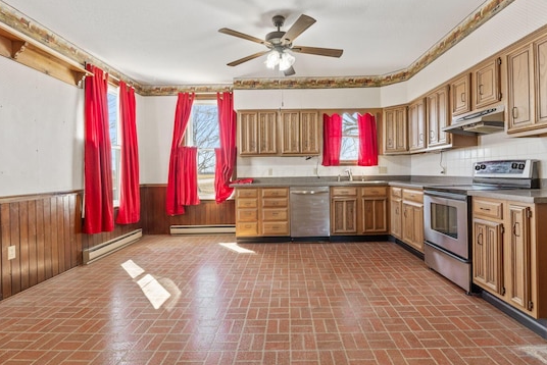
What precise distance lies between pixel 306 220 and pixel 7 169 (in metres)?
3.60

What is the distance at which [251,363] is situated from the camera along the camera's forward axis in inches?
70.2

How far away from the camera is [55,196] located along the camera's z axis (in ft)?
11.3

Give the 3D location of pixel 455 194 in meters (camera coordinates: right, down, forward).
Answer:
(1.76, 0.11, 2.72)

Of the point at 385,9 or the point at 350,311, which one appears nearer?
the point at 350,311

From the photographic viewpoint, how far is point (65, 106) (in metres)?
3.67

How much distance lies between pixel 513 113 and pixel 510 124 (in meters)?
0.10

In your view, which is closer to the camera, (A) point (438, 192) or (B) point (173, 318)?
(B) point (173, 318)

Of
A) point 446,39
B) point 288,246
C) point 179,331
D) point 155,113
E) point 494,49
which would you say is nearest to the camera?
point 179,331

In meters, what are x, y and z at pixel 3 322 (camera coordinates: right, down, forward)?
(-2.10, 1.09, 2.42)

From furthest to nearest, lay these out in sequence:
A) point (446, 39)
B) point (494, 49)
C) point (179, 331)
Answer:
1. point (446, 39)
2. point (494, 49)
3. point (179, 331)

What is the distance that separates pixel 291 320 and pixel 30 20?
13.1 ft

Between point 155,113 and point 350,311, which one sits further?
point 155,113

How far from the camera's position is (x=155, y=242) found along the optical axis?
4.97 metres

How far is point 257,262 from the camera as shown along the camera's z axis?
12.3 ft

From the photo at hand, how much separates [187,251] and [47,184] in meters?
1.87

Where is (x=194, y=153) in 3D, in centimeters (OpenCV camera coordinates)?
(-143, -54, 540)

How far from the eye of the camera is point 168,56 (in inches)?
164

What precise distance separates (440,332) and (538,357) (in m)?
0.53

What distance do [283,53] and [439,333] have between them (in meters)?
2.97

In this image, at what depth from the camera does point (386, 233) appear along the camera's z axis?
4.57m

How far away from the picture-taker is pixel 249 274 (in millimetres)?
3312

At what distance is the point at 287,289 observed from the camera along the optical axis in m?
2.88
